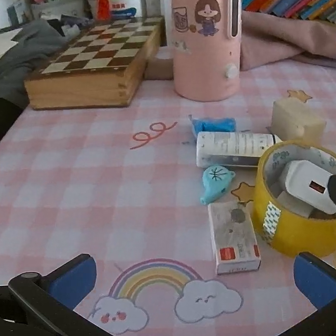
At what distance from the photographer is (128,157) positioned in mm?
311

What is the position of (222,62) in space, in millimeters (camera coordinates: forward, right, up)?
(347, 62, 125)

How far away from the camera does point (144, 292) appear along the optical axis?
0.662 ft

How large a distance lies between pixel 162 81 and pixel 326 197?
29.8 cm

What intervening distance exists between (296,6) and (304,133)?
423 millimetres

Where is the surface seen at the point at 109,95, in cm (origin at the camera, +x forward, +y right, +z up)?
(37.4, -7.4, 9.0)

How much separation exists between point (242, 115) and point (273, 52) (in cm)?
17.6

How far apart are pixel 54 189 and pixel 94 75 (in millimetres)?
154

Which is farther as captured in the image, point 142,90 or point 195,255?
point 142,90

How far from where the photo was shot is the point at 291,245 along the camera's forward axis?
205 millimetres

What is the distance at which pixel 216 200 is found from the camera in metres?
0.261

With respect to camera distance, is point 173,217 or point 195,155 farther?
point 195,155

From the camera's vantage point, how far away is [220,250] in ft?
0.672

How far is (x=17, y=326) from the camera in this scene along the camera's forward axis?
0.063 m

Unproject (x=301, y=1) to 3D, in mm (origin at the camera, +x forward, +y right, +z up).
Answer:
(524, 265, 348)

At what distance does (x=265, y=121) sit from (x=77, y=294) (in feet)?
0.952

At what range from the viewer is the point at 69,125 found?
0.366m

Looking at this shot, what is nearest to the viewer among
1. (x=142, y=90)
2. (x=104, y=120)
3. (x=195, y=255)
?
(x=195, y=255)

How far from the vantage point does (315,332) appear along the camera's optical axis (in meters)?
0.059

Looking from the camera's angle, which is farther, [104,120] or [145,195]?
[104,120]

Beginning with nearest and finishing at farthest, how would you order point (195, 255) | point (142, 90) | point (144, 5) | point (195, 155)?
1. point (195, 255)
2. point (195, 155)
3. point (142, 90)
4. point (144, 5)

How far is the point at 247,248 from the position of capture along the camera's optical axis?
0.670 ft

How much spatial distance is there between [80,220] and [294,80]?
0.358m
